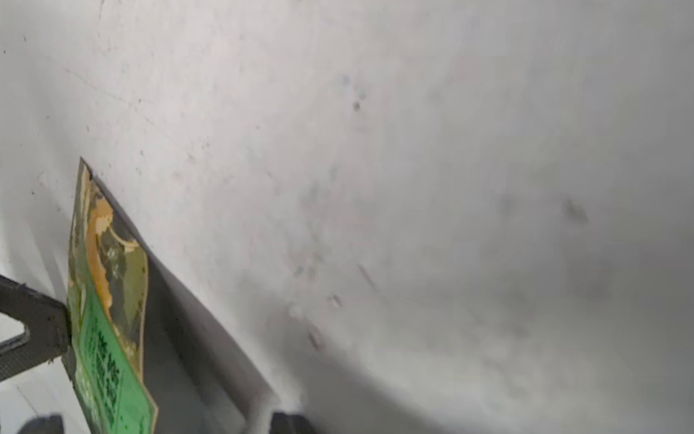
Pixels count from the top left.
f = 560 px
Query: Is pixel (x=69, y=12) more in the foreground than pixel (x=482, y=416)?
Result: No
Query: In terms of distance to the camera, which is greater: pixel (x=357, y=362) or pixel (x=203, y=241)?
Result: Pixel (x=203, y=241)
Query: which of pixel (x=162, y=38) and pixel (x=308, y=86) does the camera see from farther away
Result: Pixel (x=162, y=38)
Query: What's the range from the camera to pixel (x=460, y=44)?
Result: Roughly 7.0cm
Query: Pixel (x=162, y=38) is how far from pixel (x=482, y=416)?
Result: Roughly 8.1cm
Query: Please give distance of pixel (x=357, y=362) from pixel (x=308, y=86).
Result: Roughly 3.9cm
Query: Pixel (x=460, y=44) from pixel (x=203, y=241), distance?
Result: Roughly 6.3cm
